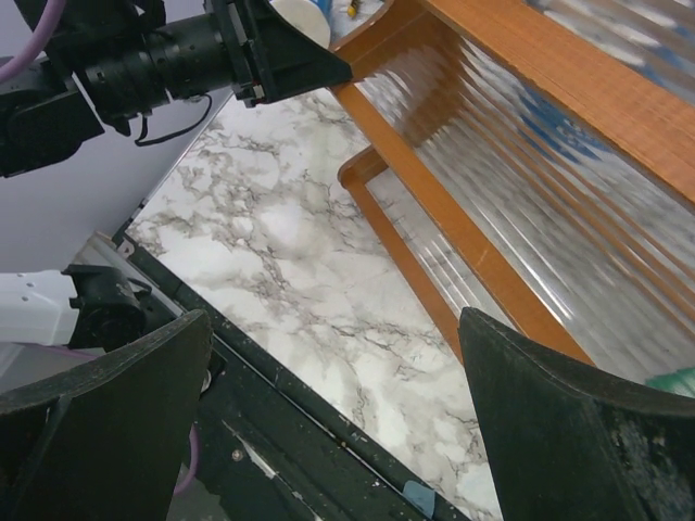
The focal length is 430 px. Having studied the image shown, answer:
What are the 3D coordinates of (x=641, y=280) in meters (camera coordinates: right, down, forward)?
(0.256, 0.016, 0.370)

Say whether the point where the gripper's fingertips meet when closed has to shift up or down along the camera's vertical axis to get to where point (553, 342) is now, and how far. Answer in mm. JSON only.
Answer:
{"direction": "down", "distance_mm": 26}

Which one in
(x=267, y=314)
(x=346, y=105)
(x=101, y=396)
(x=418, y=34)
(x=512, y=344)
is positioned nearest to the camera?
(x=101, y=396)

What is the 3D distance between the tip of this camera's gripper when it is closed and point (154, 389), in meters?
0.062

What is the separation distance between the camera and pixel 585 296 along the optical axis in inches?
15.07

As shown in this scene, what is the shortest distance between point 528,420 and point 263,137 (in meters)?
0.626

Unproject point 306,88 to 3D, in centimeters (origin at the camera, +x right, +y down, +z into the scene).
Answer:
(-3.8, -15.3, 37.3)

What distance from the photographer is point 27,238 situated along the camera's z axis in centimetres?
64.0

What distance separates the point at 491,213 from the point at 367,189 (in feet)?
0.474

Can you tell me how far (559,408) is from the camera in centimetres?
7.5

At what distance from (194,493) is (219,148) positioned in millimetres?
488

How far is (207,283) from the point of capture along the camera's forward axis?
1.867 ft

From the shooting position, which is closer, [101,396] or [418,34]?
[101,396]

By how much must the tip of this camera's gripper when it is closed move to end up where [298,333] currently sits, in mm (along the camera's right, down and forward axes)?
(-53, 61, 335)

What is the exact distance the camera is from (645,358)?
0.346 m

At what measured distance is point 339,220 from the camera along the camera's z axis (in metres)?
0.527

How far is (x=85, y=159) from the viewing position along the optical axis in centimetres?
65.1

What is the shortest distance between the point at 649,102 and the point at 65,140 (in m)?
0.375

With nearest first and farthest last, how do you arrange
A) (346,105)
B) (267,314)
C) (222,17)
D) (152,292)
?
(222,17)
(346,105)
(267,314)
(152,292)

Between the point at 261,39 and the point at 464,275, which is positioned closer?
the point at 261,39

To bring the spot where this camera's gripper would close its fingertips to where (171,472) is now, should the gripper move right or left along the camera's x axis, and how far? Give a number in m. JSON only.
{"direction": "left", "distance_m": 0.042}

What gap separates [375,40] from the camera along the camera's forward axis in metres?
0.394

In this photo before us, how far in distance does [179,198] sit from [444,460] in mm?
535

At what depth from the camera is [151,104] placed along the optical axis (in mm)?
336

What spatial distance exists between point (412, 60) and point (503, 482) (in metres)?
0.413

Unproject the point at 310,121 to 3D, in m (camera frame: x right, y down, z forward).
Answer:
(-0.059, -0.207, 0.622)

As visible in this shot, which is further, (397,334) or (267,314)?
(267,314)
